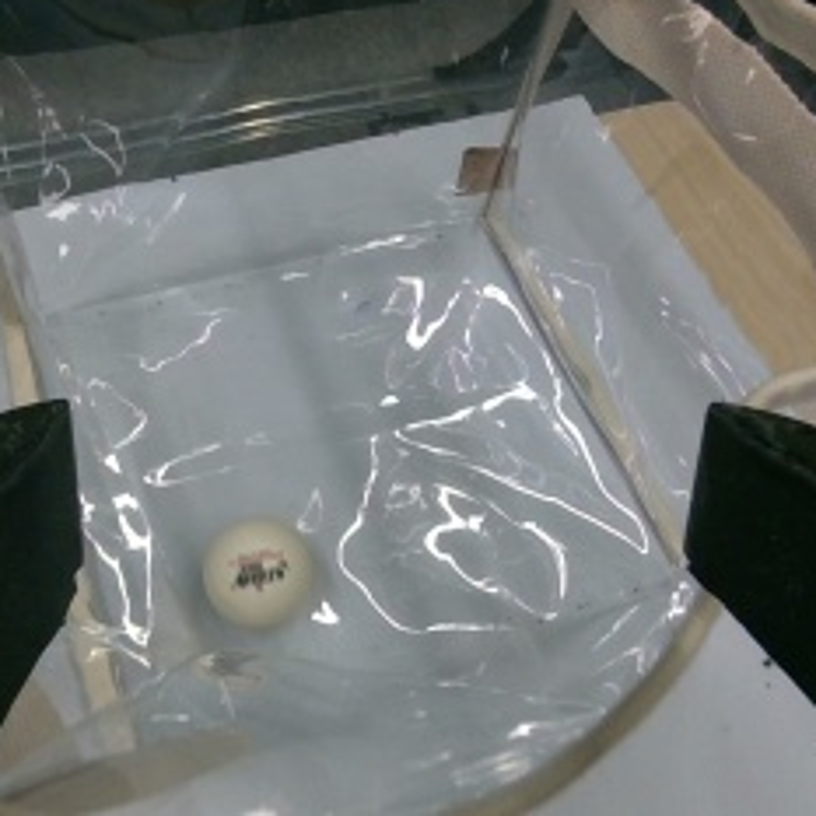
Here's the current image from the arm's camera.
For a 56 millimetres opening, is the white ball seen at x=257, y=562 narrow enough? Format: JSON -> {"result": true}
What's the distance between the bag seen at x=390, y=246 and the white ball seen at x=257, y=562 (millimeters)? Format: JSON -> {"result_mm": 173}
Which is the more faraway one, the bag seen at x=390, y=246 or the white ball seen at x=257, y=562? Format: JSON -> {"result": "bag"}
